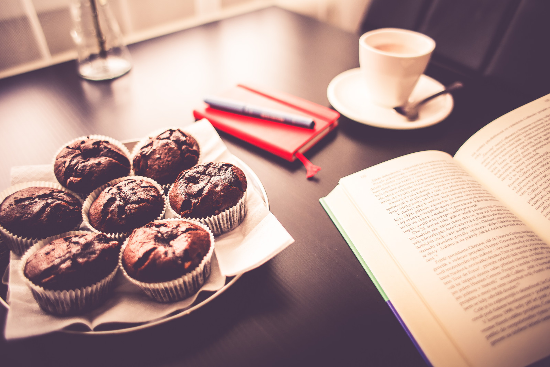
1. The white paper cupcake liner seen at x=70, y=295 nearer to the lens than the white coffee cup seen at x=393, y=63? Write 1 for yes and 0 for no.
1
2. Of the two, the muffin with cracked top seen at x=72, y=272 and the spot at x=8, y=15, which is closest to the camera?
The muffin with cracked top seen at x=72, y=272 is closer to the camera.
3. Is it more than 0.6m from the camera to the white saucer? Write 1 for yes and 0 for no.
0
